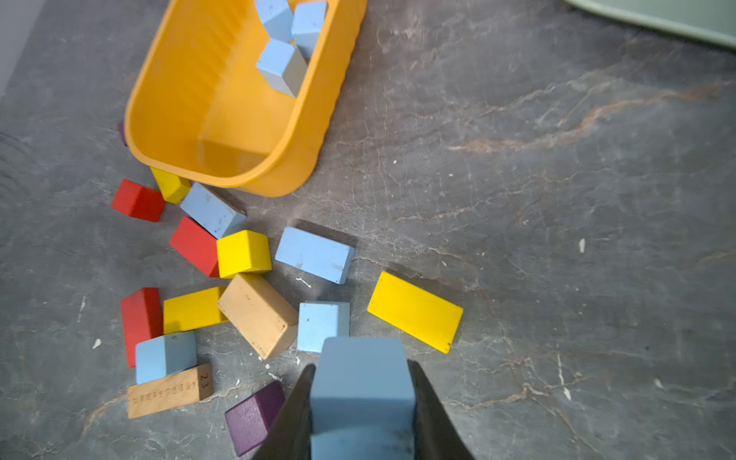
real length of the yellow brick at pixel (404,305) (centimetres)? That's around 6.0 centimetres.
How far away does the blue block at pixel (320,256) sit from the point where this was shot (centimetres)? The blue block at pixel (320,256) sits about 20.3 centimetres away.
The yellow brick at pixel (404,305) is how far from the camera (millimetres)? Maybe 181 millimetres.
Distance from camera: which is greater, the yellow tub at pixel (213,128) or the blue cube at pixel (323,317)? The more distant is the yellow tub.
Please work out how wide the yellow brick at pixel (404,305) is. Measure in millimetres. It measures about 30 millimetres.
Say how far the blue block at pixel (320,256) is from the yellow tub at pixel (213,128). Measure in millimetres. They're about 185 millimetres apart.
